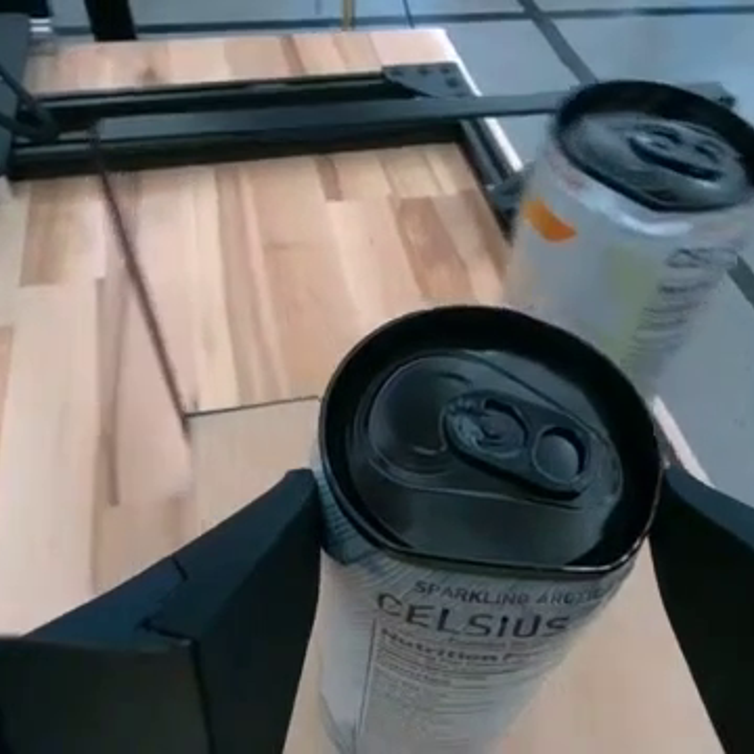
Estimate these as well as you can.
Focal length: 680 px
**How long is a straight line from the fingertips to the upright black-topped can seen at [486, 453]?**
0.4 in

